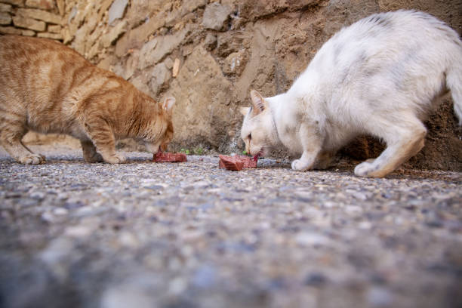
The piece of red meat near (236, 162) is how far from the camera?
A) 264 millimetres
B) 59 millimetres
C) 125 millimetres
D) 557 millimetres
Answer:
D) 557 millimetres
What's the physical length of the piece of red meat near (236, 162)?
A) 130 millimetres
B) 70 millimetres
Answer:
B) 70 millimetres
